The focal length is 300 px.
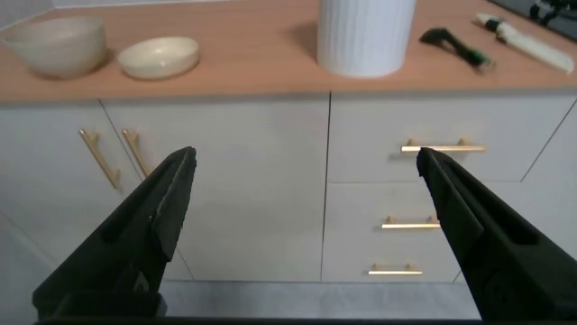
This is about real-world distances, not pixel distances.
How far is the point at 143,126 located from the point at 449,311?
92.8cm

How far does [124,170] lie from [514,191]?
761 millimetres

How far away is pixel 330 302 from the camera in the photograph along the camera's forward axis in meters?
0.89

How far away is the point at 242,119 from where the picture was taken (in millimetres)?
477

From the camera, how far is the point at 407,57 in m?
0.46

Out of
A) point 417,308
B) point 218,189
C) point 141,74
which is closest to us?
point 141,74

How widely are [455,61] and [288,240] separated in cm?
49.6

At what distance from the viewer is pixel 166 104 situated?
1.517 feet

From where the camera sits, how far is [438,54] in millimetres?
469

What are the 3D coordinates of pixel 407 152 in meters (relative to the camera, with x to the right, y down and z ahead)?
(0.201, -0.015, 0.495)

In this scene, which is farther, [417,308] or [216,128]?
[417,308]

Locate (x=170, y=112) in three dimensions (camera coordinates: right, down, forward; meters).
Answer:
(-0.185, -0.078, 0.473)

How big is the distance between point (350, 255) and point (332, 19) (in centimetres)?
55.8

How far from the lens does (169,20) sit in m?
0.69

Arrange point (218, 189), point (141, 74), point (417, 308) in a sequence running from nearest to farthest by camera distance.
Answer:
point (141, 74)
point (218, 189)
point (417, 308)

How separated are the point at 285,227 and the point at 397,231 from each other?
0.835ft

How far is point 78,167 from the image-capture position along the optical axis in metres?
0.57

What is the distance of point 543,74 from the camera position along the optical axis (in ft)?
1.36

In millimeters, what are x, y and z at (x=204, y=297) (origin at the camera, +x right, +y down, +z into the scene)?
(-260, 430, 932)

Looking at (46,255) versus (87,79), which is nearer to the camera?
(87,79)

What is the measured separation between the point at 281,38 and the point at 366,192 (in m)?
0.34

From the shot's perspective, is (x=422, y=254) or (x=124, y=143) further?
(x=422, y=254)

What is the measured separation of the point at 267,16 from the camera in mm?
673
